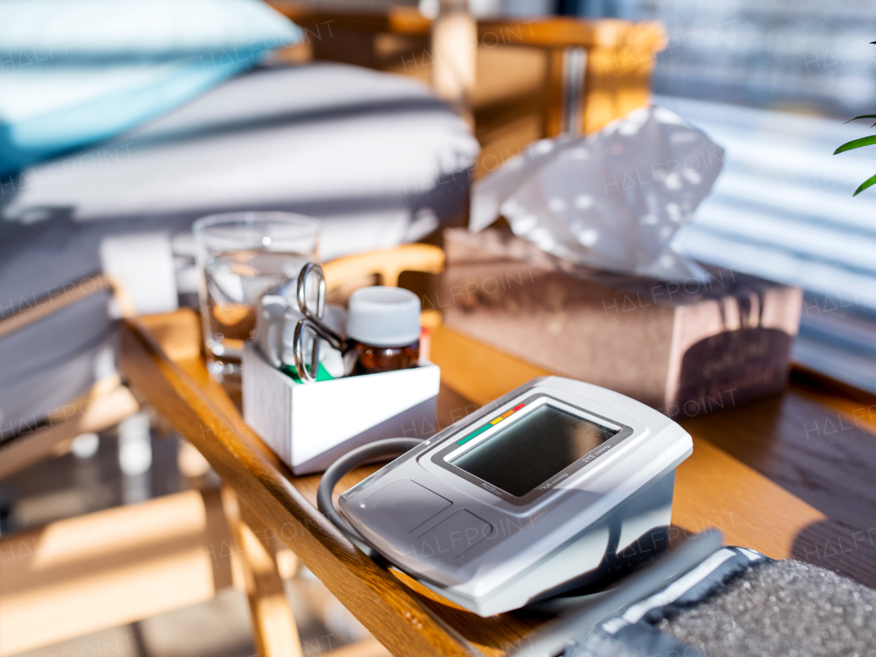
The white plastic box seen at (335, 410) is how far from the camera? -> ~512 millimetres
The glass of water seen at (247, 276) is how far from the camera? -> ~644 millimetres
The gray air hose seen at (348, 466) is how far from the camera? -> ~492 millimetres
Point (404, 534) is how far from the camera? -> ~411 millimetres
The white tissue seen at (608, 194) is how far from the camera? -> ~654 millimetres
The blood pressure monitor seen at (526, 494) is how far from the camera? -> ~415 millimetres
